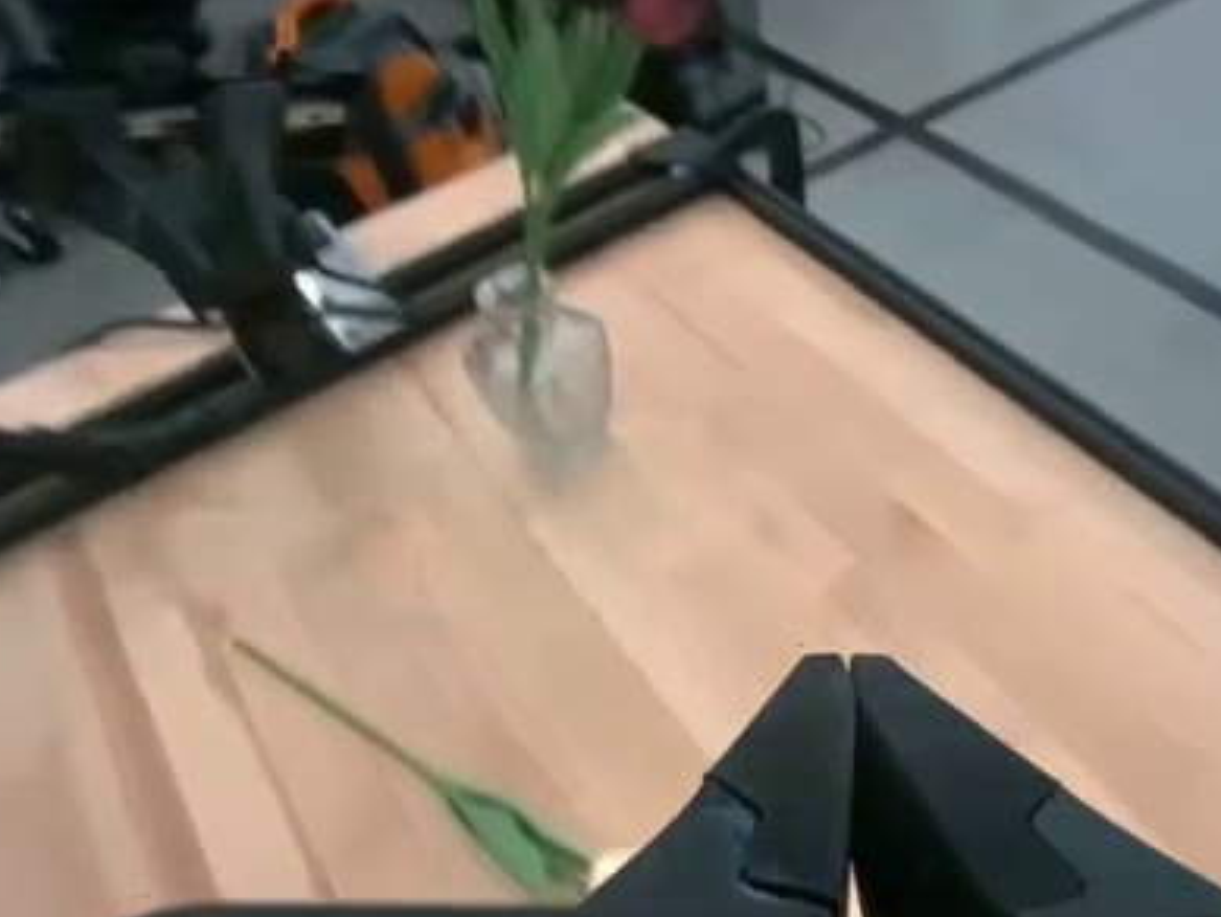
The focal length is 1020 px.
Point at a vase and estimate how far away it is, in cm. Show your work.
Location: (541, 353)
Edge pixels: (479, 287), (606, 439)
Size in the image = √((606 - 479)² + (439 - 287)²) = 198 px
Actual size ≈ 12.6 cm
Distance = focal length × actual size / size in the image = 1020 × 12.6 / 198 = 64.9 cm
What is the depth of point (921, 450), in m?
0.647
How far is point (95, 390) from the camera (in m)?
0.752
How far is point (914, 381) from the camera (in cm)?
68.7
